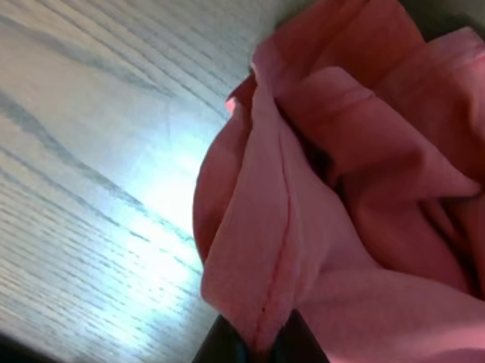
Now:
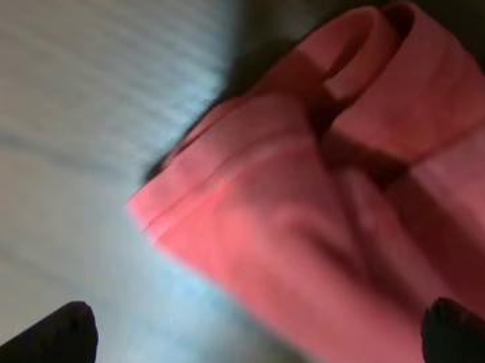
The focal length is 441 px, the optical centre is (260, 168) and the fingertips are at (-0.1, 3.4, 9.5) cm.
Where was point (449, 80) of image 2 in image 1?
[393, 28]
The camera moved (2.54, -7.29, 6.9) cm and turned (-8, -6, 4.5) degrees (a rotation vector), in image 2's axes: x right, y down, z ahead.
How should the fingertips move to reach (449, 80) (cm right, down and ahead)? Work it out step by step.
Same point in image 1: (393, 28)
Lens distortion: small
Corrected for the turn = (393, 28) rotated by (8, 6, -4.5) degrees = (440, -64)
Disparity in y = -64 - 80 = -144 px
Pixels from centre = -64 - 168 = -232 px
Depth = (focal length · move down - pixels from centre · move ahead) / disparity = (441 · (-7.29) - (-232) · 6.9) / (-144) = (-3214.89 - (-1600.8)) / (-144) = -1614.09 / (-144) = 11.2 cm
Right of the camera = (x - centre x) · depth / focal length = (449 - 260) · 11.2 / 441 = 4.8 cm
Down from the camera = (y - centre y) · depth / focal length = (80 - 168) · 11.2 / 441 = -2.2 cm
Offset = (right, down, depth) - fingertips = (4.8, -2.2, 11.2) - (-0.1, 3.4, 9.5) = (4.9, -5.6, 1.7) cm
Between the fingers? no
